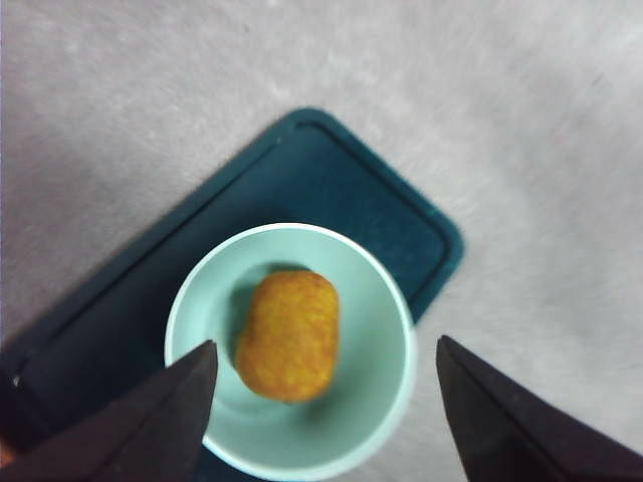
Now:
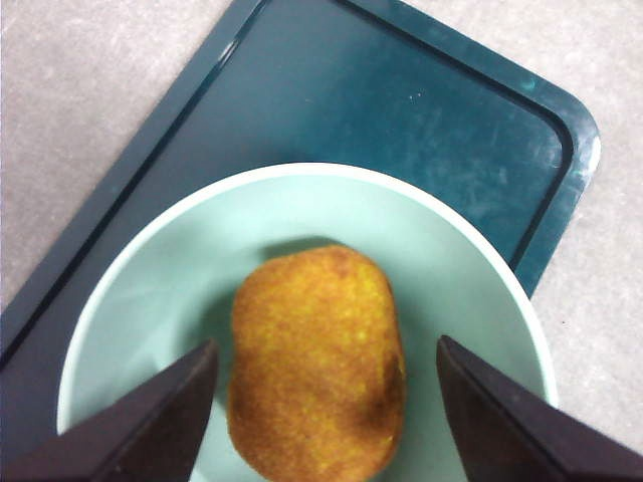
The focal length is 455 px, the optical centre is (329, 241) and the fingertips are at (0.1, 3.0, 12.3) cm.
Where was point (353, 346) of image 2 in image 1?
[317, 322]
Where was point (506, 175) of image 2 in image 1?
[411, 258]
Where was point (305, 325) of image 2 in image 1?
[295, 306]
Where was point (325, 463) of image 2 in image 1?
[291, 380]
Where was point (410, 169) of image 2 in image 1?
[359, 242]
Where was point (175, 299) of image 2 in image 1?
[219, 285]
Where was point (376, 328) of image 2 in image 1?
[330, 316]
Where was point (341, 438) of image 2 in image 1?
[302, 367]
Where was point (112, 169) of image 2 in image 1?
[183, 202]
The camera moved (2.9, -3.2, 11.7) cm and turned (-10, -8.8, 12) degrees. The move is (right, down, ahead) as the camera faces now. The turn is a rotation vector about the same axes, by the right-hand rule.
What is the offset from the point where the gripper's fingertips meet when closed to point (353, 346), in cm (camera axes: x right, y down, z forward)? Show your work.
Same point in image 1: (317, 322)
Lens distortion: small
Without the rotation = (317, 322) rotated by (10, 8.8, -12) degrees = (395, 236)
Shift in y = 236 − 346 = -110 px
Pixels from centre = 236 − 241 = -5 px
Depth = (focal length × move down − pixels from centre × move ahead) / shift = (455 × (-3.2) − (-5) × 11.7) / (-110) = (-1456 − (-58.5)) / (-110) = -1397.5 / (-110) = 12.7 cm
Right of the camera = (x − centre x) × depth / focal length = (353 − 329) × 12.7 / 455 = 0.7 cm
Down from the camera = (y − centre y) × depth / focal length = (346 − 241) × 12.7 / 455 = 2.9 cm
From the fingertips = (right, down, depth) − fingertips = (0.7, 2.9, 12.7) − (0.1, 3.0, 12.3) = (0.6, -0.1, 0.4) cm
If I closed now, would that point be between the fingertips? yes
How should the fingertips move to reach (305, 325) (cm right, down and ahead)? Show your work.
Same point in image 1: (295, 306)
Lens distortion: small
Without the rotation = (295, 306) rotated by (10, 8.8, -12) degrees = (371, 225)
Shift in y = 225 − 325 = -100 px
Pixels from centre = 225 − 241 = -16 px
Depth = (focal length × move down − pixels from centre × move ahead) / shift = (455 × (-3.2) − (-16) × 11.7) / (-100) = (-1456 − (-187.2)) / (-100) = -1268.8 / (-100) = 12.7 cm
Right of the camera = (x − centre x) × depth / focal length = (305 − 329) × 12.7 / 455 = -0.7 cm
Down from the camera = (y − centre y) × depth / focal length = (325 − 241) × 12.7 / 455 = 2.3 cm
From the fingertips = (right, down, depth) − fingertips = (-0.7, 2.3, 12.7) − (0.1, 3.0, 12.3) = (-0.8, -0.7, 0.4) cm
If I closed now, would that point be between the fingertips? maybe
